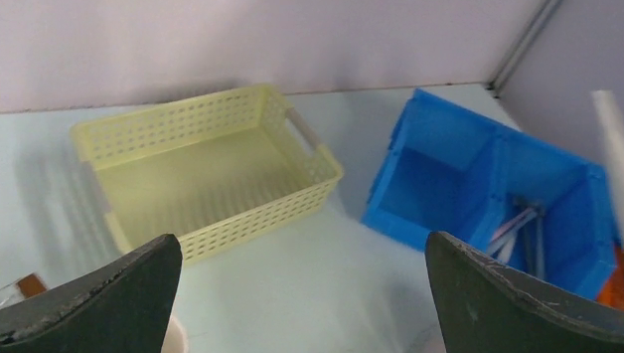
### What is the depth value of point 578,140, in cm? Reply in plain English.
It's about 86.7 cm away.

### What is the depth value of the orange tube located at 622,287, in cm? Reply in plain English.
It's about 63.3 cm away.

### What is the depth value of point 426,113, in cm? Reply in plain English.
It's about 70.7 cm away.

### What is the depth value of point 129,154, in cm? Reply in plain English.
It's about 60.0 cm away.

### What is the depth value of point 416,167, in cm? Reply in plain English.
It's about 73.9 cm away.

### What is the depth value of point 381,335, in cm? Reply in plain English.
It's about 52.6 cm away.

